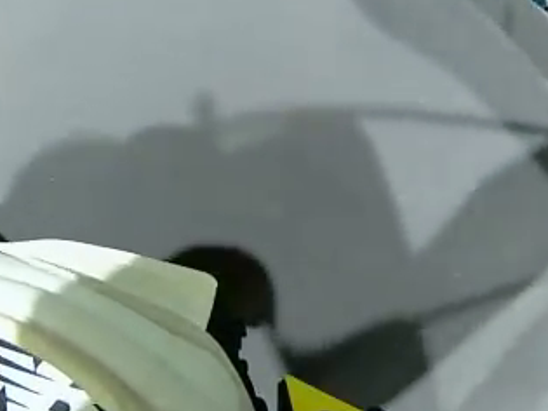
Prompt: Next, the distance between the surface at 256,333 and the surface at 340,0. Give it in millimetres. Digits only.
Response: 229

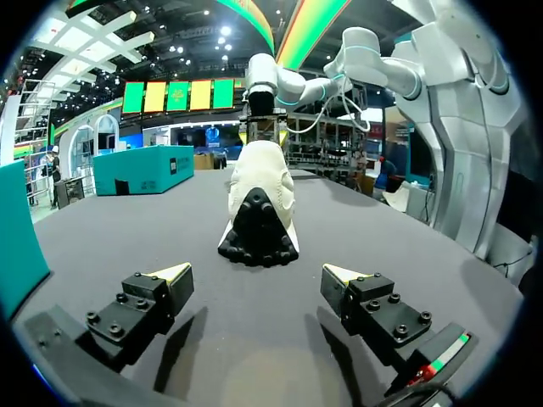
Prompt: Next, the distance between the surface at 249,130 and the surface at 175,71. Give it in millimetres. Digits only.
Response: 6334

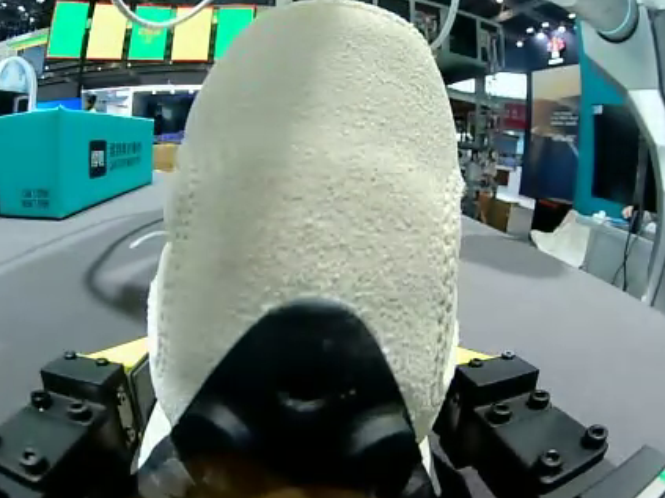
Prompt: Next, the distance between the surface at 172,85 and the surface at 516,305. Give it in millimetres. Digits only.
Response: 5469

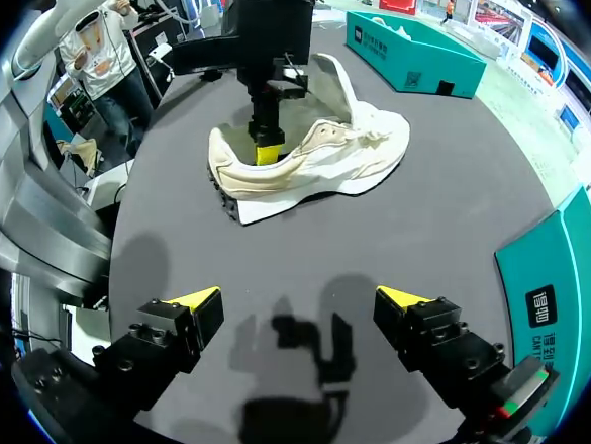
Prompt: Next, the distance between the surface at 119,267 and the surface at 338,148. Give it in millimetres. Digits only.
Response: 372

